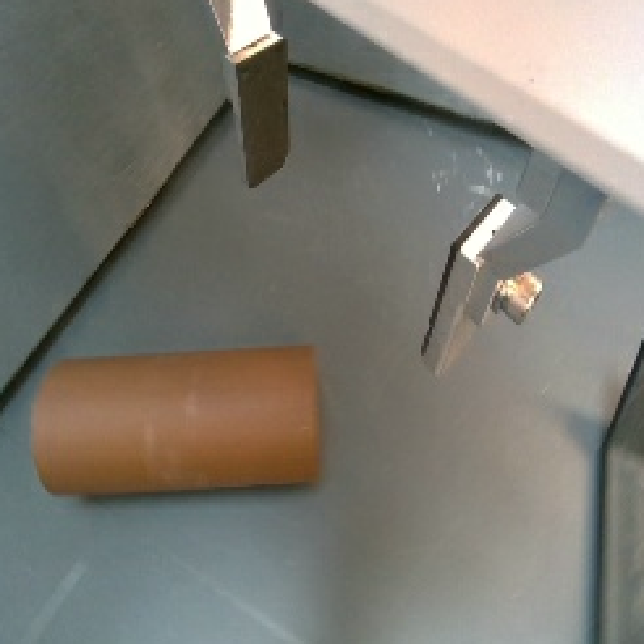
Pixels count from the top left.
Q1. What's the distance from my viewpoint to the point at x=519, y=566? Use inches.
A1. The camera is 6.1 in from the point at x=519, y=566.

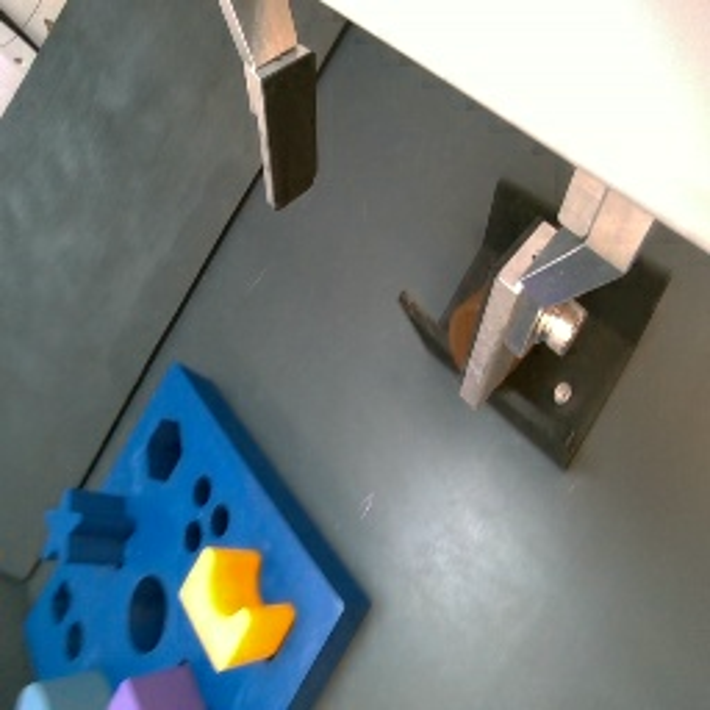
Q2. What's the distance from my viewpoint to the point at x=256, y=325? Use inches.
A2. The camera is 16.9 in from the point at x=256, y=325.

